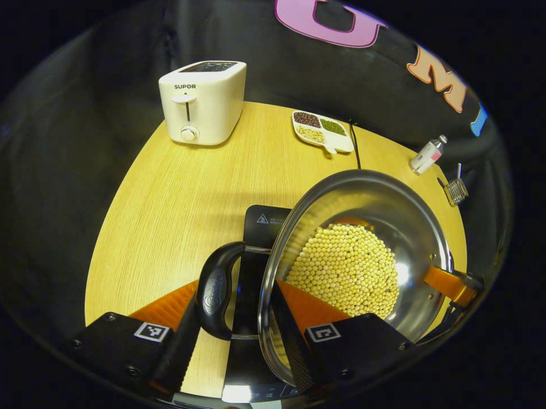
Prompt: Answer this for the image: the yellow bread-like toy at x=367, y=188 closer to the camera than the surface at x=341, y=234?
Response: I can't answer that: there isn't a yellow bread-like toy in the photo.

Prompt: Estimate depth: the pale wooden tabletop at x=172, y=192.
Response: 0.243 m from the camera.

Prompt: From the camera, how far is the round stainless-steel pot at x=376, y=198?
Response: Close to 0.192 m.

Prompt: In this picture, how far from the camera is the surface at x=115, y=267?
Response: That's 0.162 m.

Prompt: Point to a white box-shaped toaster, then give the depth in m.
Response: x=203, y=103, 0.215 m

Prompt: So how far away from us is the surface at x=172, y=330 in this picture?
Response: Somewhere near 0.058 m.

